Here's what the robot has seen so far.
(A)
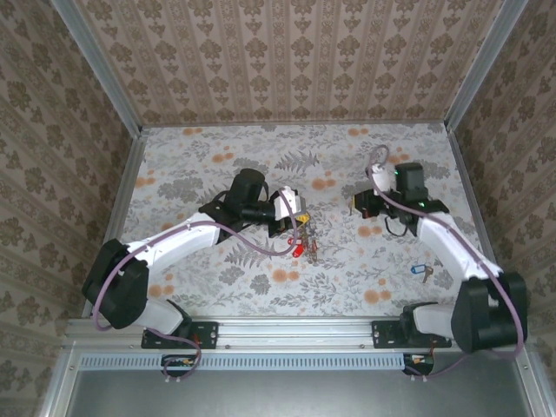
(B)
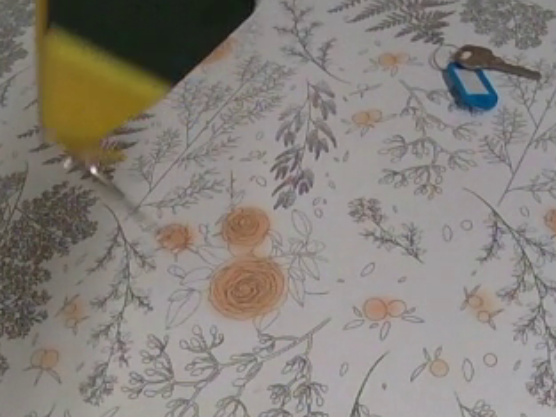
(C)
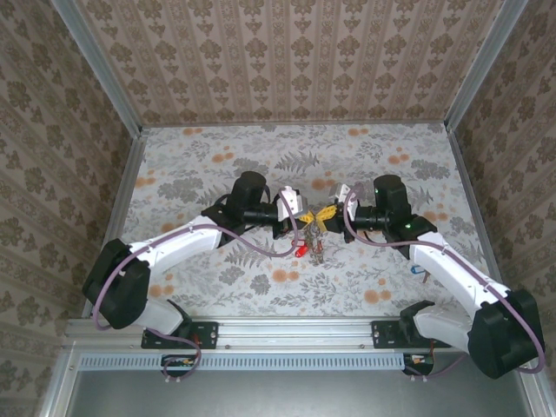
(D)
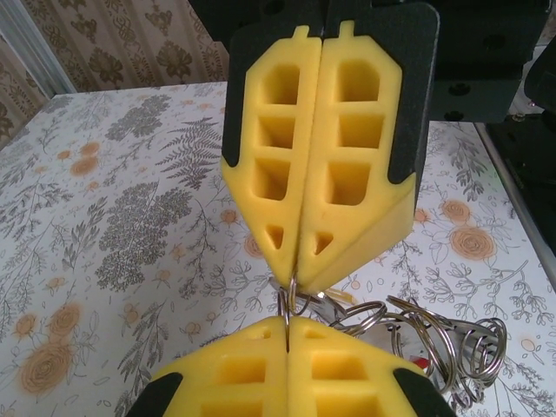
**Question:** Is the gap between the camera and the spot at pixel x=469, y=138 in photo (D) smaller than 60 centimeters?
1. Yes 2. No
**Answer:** 1. Yes

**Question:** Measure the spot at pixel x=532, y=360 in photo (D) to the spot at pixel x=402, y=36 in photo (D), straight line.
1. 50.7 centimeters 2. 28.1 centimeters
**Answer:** 2. 28.1 centimeters

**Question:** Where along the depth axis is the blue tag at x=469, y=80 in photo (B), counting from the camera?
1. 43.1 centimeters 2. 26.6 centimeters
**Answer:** 1. 43.1 centimeters

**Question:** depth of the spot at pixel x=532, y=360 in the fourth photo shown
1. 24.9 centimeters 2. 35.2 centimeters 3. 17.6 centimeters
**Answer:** 1. 24.9 centimeters

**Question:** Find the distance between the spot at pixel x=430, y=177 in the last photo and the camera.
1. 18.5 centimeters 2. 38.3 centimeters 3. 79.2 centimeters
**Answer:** 2. 38.3 centimeters

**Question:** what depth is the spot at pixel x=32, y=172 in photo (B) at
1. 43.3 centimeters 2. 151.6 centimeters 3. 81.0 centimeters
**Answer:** 1. 43.3 centimeters

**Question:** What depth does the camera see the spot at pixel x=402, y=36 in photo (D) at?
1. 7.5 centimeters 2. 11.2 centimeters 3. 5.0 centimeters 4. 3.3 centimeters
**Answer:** 1. 7.5 centimeters

